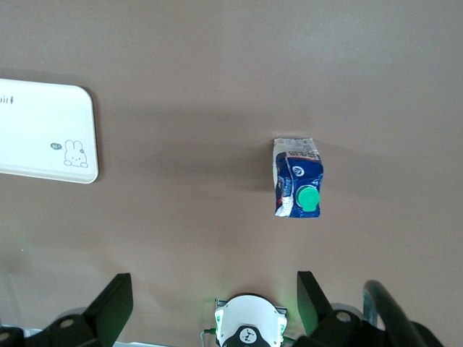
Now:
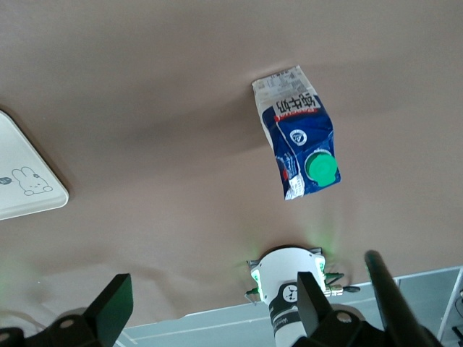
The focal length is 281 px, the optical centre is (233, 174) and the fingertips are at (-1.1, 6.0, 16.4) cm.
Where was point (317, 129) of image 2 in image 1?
[312, 170]
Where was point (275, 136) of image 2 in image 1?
[282, 165]
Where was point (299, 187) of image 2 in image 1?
[288, 206]
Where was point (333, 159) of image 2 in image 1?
[318, 194]
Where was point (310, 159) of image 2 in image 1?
[302, 188]
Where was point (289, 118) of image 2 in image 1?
[295, 158]
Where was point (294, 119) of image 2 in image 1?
[299, 160]
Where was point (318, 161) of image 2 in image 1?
[307, 191]
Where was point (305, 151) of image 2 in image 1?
[300, 180]
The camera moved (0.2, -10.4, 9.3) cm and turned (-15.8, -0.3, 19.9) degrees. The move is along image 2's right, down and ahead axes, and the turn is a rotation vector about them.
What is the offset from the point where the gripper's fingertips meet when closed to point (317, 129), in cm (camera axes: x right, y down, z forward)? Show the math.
Same point in image 1: (312, 170)
Lens distortion: small
With the camera's turn undone = (312, 170) rotated by (15.8, 0.3, -19.9) degrees = (298, 62)
Shift in y = 62 - 129 = -67 px
Pixels from centre = 62 - 174 = -112 px
Depth = (focal length * move down - pixels from centre * move ahead) / shift = (281 * (-10.4) - (-112) * 9.3) / (-67) = (-2922.4 - (-1041.6)) / (-67) = -1880.8 / (-67) = 28.1 cm
Right of the camera = (x - centre x) * depth / focal length = (317 - 233) * 28.1 / 281 = 8.4 cm
Down from the camera = (y - centre y) * depth / focal length = (129 - 174) * 28.1 / 281 = -4.5 cm
From the fingertips = (right, down, depth) - fingertips = (8.4, -4.5, 28.1) - (-1.1, 6.0, 16.4) = (9.5, -10.5, 11.7) cm
If I closed now, would that point be between the fingertips? no
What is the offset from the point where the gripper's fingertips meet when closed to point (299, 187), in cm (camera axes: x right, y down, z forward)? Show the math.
Same point in image 1: (288, 206)
Lens distortion: small
With the camera's turn undone = (288, 206) rotated by (15.8, 0.3, -19.9) degrees = (285, 108)
Shift in y = 108 - 187 = -79 px
Pixels from centre = 108 - 174 = -66 px
Depth = (focal length * move down - pixels from centre * move ahead) / shift = (281 * (-10.4) - (-66) * 9.3) / (-79) = (-2922.4 - (-613.8)) / (-79) = -2308.6 / (-79) = 29.2 cm
Right of the camera = (x - centre x) * depth / focal length = (299 - 233) * 29.2 / 281 = 6.9 cm
Down from the camera = (y - centre y) * depth / focal length = (187 - 174) * 29.2 / 281 = 1.4 cm
From the fingertips = (right, down, depth) - fingertips = (6.9, 1.4, 29.2) - (-1.1, 6.0, 16.4) = (8.0, -4.6, 12.8) cm
If I closed now, would that point be between the fingertips? no
